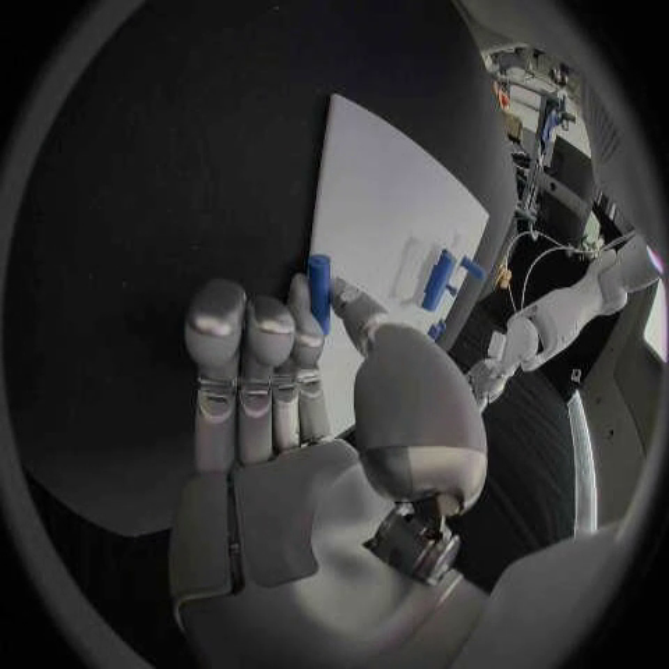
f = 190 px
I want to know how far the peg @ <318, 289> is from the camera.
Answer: I'd estimate 119 millimeters.
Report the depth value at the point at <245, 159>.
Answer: The depth is 72 millimeters.
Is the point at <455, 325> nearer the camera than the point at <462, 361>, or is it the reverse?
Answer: The point at <455, 325> is the nearer one.
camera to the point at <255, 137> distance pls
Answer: Somewhere near 69 millimeters.
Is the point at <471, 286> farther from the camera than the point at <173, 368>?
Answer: yes
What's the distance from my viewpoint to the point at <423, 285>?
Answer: The point at <423, 285> sits about 230 millimeters away.
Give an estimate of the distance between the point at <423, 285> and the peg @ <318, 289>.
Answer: ~175 millimeters
